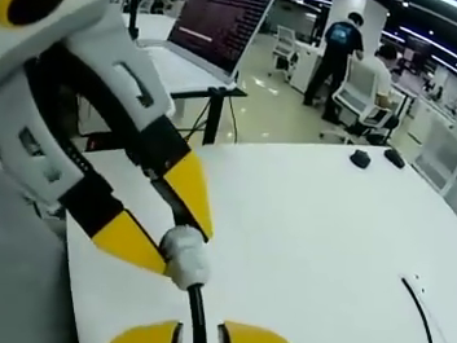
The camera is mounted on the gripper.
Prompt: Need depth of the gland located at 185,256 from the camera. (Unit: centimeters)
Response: Approximately 12.4 cm.

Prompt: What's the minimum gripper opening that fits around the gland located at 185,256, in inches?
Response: Approximately 0.8 in.

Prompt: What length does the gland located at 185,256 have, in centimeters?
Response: Approximately 3.0 cm.

